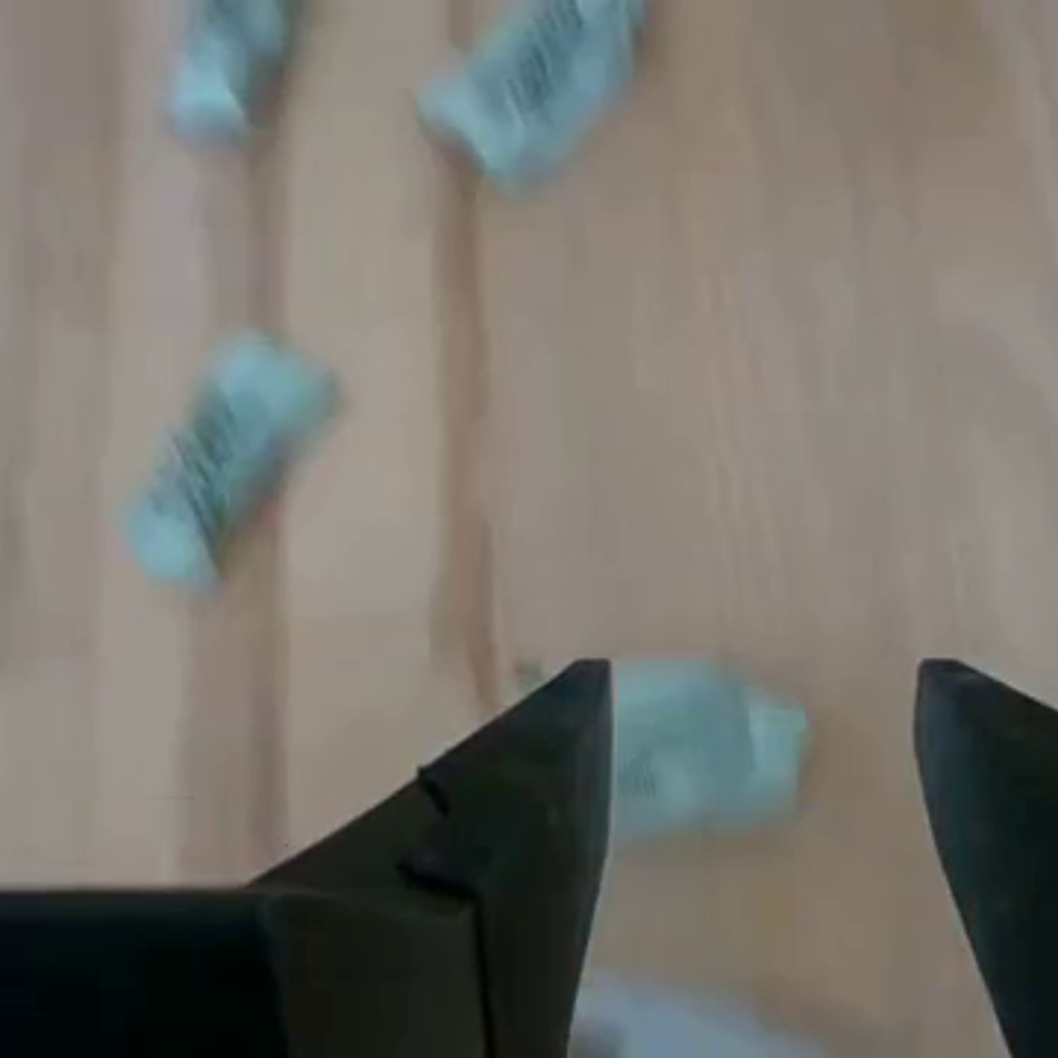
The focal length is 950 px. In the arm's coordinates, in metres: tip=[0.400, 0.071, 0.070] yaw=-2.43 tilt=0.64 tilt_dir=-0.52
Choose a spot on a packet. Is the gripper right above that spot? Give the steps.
Packet: at (700, 742)
Where the gripper would land: (819, 717)
Offset right in the image ≈ -0.022 m
Offset up in the image ≈ -0.004 m
Image right, in the arm's axes = (cos(yaw), sin(yaw)) = (cos(-2.43), sin(-2.43)) = (-0.757, -0.653)
Image up, in the arm's axes = (-sin(yaw), cos(yaw)) = (0.653, -0.757)
Move = offset right × image right + offset up × image up = -0.022 × (-0.757, -0.653) + (-0.004) × (0.653, -0.757) = (0.014, 0.017) m
Goal = tip + move = (0.400, 0.071) + (0.014, 0.017) = (0.414, 0.088) m
Length of the move = √(0.014² + 0.017²) = 0.022 m
Lined up (within 0.02 m)? 0.022 ≥ 0.02, so no
